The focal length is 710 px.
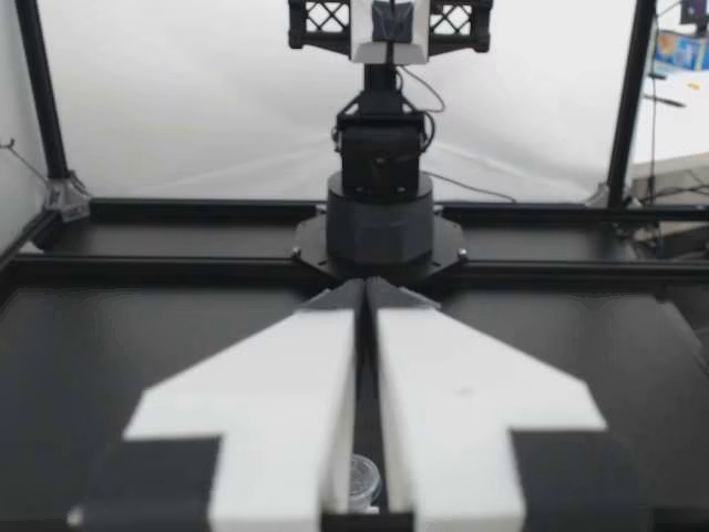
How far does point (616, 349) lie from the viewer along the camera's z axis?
637 mm

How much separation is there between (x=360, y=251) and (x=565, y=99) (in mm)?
366

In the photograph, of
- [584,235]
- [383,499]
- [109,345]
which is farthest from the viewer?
[584,235]

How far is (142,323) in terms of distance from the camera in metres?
0.678

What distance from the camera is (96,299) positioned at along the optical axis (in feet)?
2.353

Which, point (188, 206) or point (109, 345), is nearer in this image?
point (109, 345)

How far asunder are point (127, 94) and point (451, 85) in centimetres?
41.3

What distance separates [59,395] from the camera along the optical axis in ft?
1.903

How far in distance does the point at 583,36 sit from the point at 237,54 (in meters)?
0.427

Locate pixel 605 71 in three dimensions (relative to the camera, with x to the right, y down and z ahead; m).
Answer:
(0.280, -0.234, 0.864)

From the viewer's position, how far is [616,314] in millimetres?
692

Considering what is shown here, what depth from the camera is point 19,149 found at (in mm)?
834

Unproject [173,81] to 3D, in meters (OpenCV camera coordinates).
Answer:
(-0.259, -0.231, 0.901)

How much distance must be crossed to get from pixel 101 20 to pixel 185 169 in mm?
210

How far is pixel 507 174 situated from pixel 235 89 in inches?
14.85

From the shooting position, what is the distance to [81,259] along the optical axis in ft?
2.483

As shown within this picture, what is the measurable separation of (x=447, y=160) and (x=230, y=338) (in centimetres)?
43.4

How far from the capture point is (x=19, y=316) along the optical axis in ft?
2.265

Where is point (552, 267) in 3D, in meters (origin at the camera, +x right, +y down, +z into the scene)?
(0.185, 0.006, 0.744)

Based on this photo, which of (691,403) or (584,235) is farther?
(584,235)

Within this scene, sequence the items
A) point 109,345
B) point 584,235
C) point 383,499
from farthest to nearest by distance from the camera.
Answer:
point 584,235
point 109,345
point 383,499

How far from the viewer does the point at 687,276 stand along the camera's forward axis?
744mm
